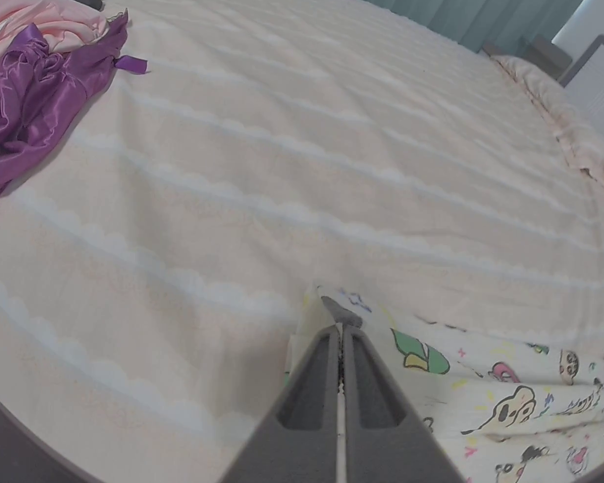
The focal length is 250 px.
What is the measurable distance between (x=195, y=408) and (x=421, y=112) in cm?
42.3

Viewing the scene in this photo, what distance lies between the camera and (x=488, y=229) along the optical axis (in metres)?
0.245

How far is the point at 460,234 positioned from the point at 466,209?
4.2cm

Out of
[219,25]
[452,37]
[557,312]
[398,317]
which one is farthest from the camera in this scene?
[452,37]

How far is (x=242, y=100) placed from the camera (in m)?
0.253

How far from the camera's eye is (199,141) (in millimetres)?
218

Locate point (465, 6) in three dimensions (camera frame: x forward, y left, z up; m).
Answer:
(0.747, -0.785, 1.144)

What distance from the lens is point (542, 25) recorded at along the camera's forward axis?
684mm

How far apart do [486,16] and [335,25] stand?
115.2cm

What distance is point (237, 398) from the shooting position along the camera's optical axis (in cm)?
14.2

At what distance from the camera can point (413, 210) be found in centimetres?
23.2

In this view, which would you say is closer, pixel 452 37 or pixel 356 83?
pixel 356 83

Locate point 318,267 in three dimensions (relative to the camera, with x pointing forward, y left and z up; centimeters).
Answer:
(18.9, -1.2, -1.9)

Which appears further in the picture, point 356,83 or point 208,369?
point 356,83

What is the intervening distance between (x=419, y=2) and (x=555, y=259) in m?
1.320

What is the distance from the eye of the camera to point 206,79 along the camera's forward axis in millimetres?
258

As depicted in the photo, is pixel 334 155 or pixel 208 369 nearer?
pixel 208 369

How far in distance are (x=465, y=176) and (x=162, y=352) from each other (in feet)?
1.170

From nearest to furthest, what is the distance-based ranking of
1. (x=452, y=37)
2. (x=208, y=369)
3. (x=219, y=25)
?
(x=208, y=369), (x=219, y=25), (x=452, y=37)

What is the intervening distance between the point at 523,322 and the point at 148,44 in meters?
0.578

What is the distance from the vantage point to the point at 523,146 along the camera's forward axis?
0.377 metres

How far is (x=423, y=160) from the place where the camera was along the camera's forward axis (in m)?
0.271

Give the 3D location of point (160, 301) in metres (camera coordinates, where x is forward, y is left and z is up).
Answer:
(0.155, 0.090, -0.040)
